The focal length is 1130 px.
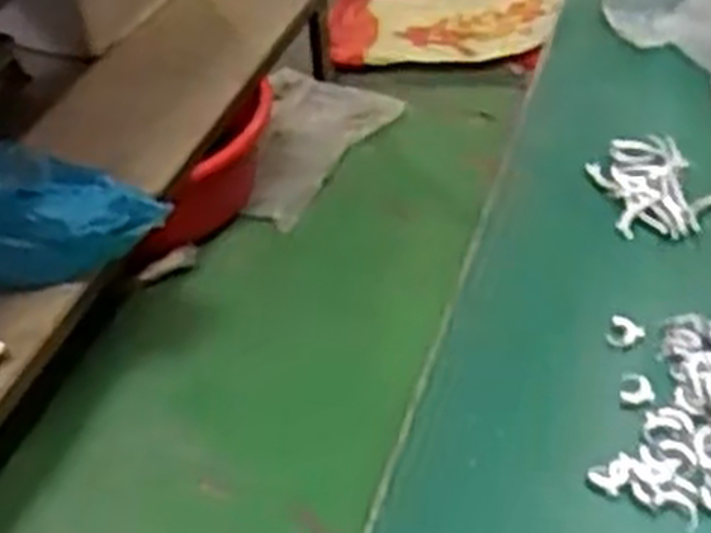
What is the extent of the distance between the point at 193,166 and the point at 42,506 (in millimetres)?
482

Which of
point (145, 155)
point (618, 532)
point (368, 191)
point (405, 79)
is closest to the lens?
point (618, 532)

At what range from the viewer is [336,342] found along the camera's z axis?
1440 millimetres

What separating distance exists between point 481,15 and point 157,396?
0.91 meters

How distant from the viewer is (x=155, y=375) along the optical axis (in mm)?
1456

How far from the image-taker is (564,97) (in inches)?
22.22

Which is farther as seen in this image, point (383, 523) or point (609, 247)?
point (609, 247)

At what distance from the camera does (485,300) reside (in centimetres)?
46.9

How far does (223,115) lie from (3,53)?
12.07 inches

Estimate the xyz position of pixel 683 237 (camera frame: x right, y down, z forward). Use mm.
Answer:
(137, -12, 480)

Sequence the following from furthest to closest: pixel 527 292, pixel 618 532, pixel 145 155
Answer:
pixel 145 155, pixel 527 292, pixel 618 532

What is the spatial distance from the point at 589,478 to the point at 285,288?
46.15 inches

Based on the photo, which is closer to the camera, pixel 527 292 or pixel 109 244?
pixel 527 292

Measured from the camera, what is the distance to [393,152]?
178.6 centimetres

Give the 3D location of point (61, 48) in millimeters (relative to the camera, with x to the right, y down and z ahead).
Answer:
(-443, -328, 1682)

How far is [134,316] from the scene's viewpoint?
60.52 inches

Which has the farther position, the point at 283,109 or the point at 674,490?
the point at 283,109

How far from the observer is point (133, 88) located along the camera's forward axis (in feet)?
5.10

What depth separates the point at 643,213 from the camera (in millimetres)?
489

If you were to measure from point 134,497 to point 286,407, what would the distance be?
21.0 centimetres

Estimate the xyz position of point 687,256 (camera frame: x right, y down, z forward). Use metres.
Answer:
(0.138, -0.004, 0.475)

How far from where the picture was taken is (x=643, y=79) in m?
0.57

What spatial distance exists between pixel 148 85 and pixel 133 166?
0.375 feet
